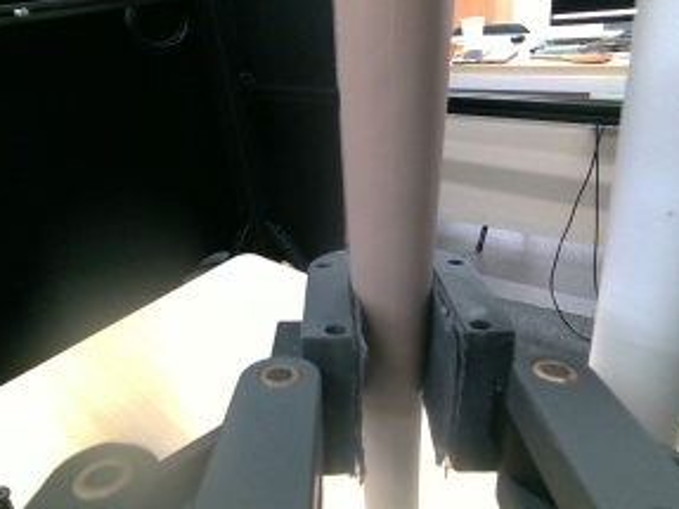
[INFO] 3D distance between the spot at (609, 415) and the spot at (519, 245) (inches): 80.1
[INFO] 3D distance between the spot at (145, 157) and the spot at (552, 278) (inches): 53.1
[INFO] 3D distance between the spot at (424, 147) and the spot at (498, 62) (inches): 62.1
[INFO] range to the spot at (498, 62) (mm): 1486
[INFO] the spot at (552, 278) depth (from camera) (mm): 1701
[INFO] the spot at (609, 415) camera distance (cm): 6.3
